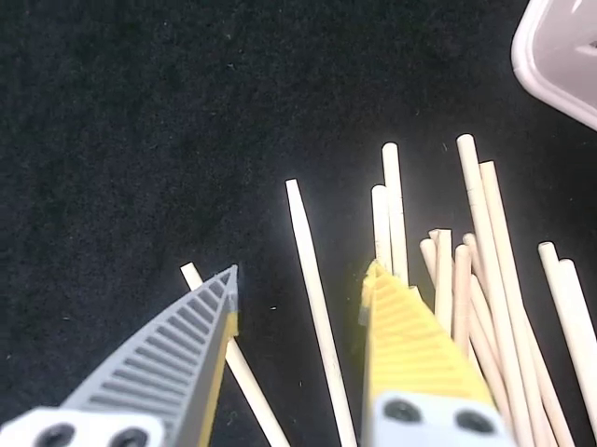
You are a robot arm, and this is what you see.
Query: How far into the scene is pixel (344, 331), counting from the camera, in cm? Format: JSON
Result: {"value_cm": 16.0}
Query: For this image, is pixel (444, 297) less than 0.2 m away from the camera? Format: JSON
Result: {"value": true}
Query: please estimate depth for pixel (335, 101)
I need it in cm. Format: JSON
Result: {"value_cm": 16.0}
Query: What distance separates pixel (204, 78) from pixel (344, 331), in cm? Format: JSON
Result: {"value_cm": 10.7}
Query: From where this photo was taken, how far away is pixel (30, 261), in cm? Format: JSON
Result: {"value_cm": 14.8}
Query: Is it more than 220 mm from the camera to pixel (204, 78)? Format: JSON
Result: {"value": false}
